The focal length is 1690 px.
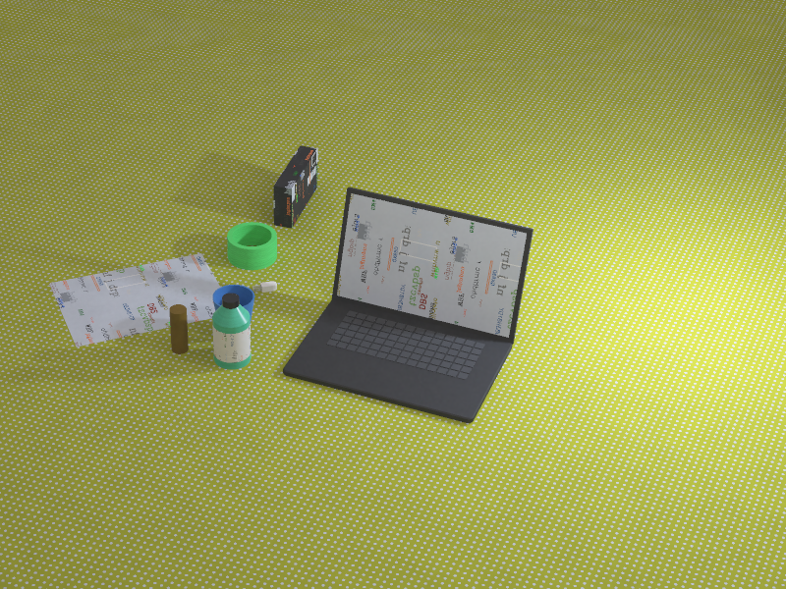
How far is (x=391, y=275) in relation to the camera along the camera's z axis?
121.64 inches

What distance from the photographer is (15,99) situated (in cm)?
373.9

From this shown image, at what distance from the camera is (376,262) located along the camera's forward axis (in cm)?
309.3

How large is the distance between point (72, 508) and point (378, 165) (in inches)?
46.23

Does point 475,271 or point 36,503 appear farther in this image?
point 475,271

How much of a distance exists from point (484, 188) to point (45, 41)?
1170mm

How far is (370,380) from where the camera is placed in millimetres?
2946

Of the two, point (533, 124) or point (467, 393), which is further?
point (533, 124)

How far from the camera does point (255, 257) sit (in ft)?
10.546

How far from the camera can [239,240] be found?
3.278 m

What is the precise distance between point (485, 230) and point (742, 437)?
1.880 ft

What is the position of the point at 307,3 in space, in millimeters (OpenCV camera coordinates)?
(-212, -718, 4179)

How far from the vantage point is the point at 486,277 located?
3031mm

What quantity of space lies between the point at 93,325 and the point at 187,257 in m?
0.269

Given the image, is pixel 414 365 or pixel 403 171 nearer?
pixel 414 365

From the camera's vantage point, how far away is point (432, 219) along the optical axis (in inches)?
119.55

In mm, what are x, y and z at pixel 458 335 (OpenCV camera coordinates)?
(118, 74, 3062)
